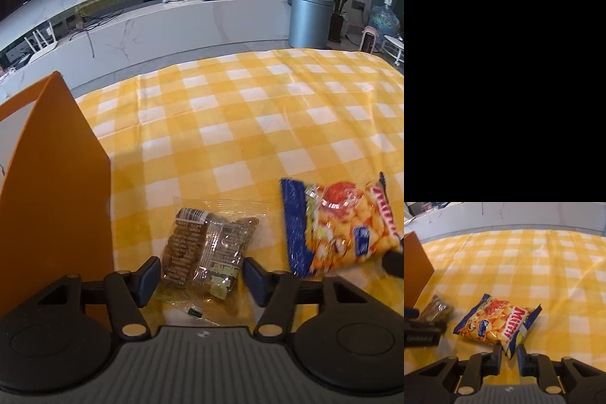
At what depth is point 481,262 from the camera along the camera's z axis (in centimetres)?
30.1

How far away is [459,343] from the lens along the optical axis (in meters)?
0.197

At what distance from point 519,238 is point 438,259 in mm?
210

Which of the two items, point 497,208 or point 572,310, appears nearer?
point 572,310

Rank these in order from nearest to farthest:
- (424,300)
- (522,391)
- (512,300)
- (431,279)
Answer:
1. (522,391)
2. (512,300)
3. (424,300)
4. (431,279)

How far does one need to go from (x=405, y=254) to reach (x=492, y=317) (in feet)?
0.695

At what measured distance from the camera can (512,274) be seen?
0.862ft

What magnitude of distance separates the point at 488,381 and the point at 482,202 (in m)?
1.380

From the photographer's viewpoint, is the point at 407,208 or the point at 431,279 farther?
the point at 407,208

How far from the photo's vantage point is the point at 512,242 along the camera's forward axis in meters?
0.333

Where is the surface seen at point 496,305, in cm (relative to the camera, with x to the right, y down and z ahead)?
(-1.0, 0.3, 16.8)

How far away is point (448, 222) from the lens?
128.5 cm

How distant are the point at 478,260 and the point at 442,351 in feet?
0.647

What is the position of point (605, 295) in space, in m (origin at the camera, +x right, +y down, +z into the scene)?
(0.168, -0.015, 0.209)

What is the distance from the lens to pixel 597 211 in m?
0.946

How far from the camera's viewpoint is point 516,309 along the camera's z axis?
0.157 meters

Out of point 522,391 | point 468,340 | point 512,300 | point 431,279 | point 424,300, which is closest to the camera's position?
point 522,391

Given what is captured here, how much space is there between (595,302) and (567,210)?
48.25 inches

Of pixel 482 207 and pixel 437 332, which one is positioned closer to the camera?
pixel 437 332

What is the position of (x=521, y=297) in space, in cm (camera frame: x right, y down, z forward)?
(2.5, -0.9, 22.9)

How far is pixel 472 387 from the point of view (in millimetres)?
57

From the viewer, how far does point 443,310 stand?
0.210m

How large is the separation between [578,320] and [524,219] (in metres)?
1.273
